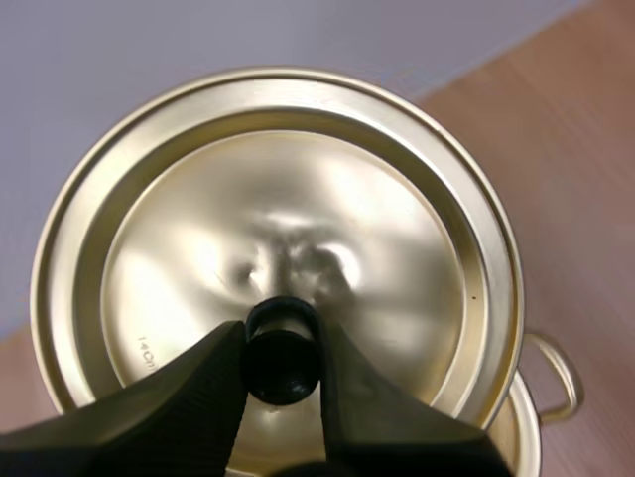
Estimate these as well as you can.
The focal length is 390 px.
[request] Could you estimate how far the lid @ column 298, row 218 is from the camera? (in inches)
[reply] 5.8 in.
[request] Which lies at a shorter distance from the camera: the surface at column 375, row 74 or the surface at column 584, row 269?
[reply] Pretty sure it's the surface at column 584, row 269.
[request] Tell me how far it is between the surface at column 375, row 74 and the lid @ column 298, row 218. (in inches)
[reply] Close to 10.9 in.
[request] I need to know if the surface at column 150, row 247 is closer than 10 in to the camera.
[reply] yes
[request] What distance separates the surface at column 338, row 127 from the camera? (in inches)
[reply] About 5.6 in from the camera.
